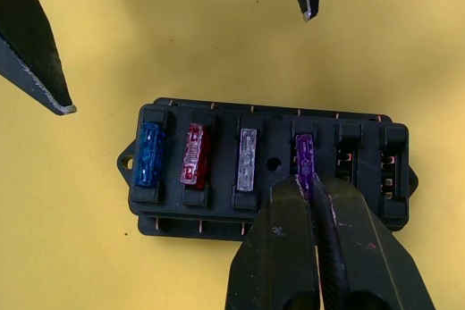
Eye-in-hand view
Operator: Suppose the robot is aiming for the red fuse located at (197, 161) but is positioned above the purple fuse located at (304, 140) by mistake. To fix this, should it move right or left?
Robot: left
Operator: If the red fuse located at (197, 161) slides left in the image, does the sideways gap between it and the purple fuse located at (304, 140) get smaller?
Robot: no
Operator: Should the camera pan right to bring the blue fuse located at (148, 163) to the centre of the shot?
Robot: no
